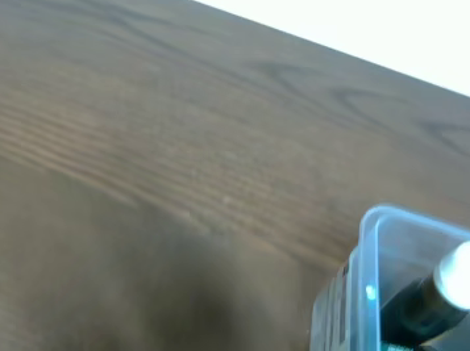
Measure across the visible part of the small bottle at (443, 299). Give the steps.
Physical span: about 3.0 cm
Edge pixels: (426, 276), (460, 322)
Span in pixels = sqrt((460 - 426)^2 + (322 - 276)^2) = 57 px
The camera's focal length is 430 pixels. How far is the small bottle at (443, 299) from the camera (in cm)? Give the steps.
Distance from the camera = focal length * physical span / span in pixels = 430 * 3.0 / 57 = 22.6 cm
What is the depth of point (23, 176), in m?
0.333
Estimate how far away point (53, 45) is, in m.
0.437
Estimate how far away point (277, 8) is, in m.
0.538
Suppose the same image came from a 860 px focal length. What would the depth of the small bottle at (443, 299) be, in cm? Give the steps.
Distance from the camera = focal length * physical span / span in pixels = 860 * 3.0 / 57 = 45.3 cm
